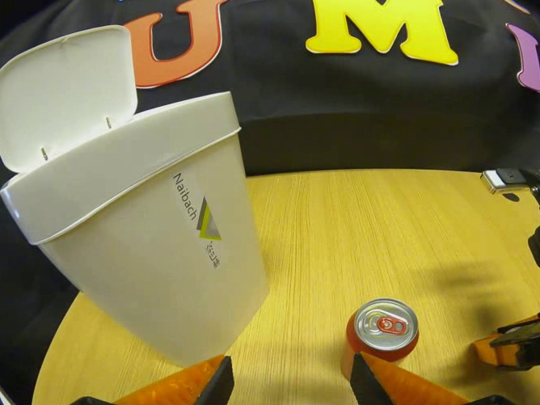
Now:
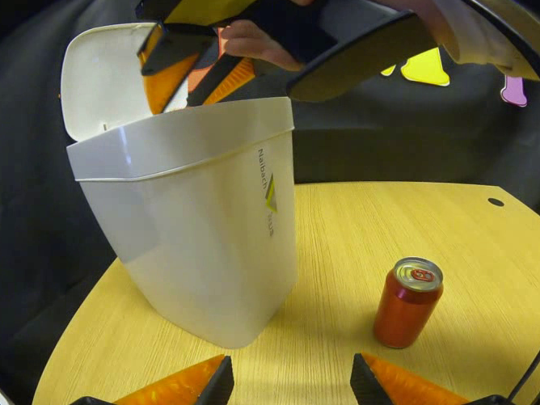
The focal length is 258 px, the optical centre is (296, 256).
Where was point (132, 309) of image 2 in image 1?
[108, 322]
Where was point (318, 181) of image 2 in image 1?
[310, 169]
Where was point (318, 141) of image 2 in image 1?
[308, 126]
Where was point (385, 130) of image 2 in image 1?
[385, 113]
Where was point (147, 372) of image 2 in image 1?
[122, 384]
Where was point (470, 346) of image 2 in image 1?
[449, 385]
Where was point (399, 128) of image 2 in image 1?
[402, 110]
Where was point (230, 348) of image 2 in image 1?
hidden
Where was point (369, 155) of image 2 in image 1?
[367, 141]
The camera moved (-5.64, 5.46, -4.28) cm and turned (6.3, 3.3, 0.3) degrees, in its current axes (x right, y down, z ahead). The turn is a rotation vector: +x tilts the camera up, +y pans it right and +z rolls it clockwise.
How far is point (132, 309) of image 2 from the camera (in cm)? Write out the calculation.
Same point in image 1: (108, 322)
Lens distortion: too large to triangulate
Depth: about 33.1 cm
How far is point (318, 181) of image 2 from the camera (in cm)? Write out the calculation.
Same point in image 1: (310, 169)
Lens distortion: too large to triangulate
Depth: about 63.5 cm
